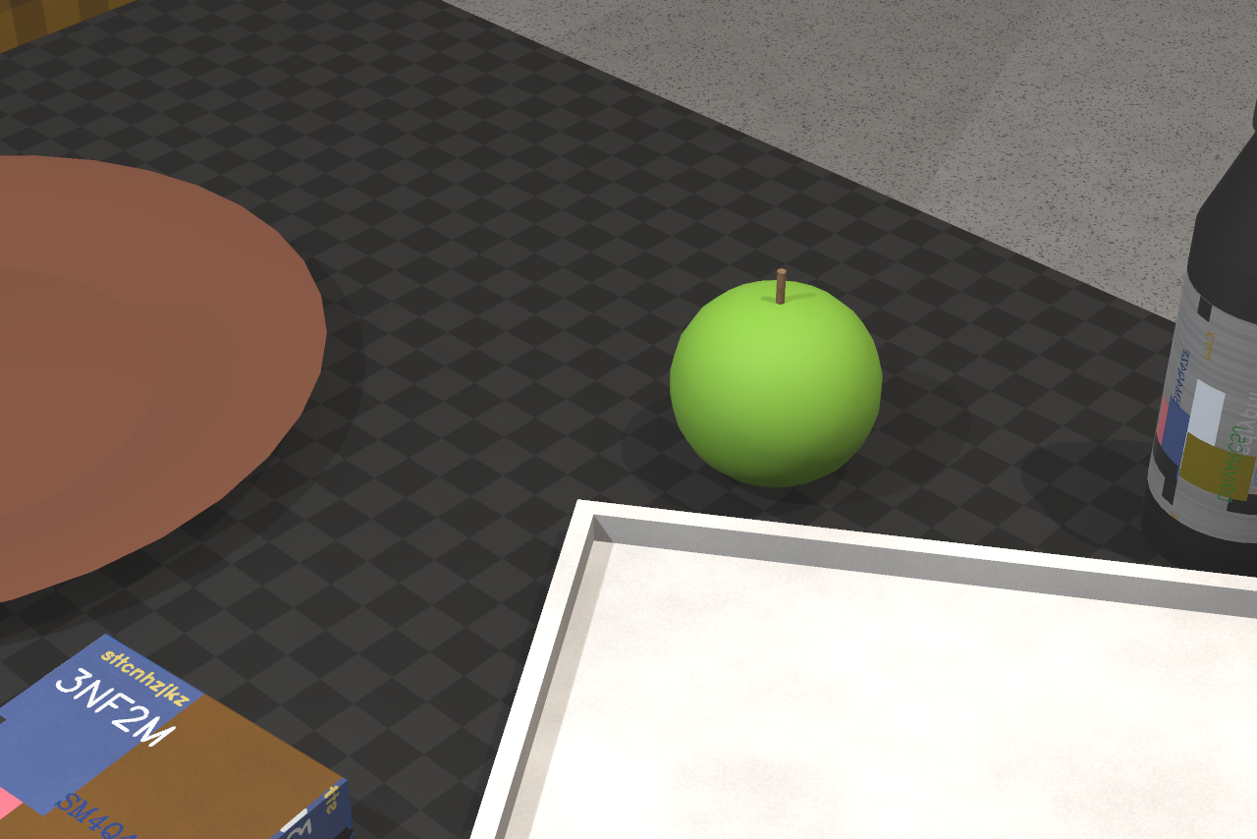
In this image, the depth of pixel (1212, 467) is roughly 22.2 in.
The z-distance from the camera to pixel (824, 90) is 108.7 in.
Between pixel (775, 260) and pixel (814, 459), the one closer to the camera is pixel (814, 459).
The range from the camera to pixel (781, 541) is 22.8 in.
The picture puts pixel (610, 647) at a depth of 21.9 in.
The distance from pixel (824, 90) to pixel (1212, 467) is 88.4 in.
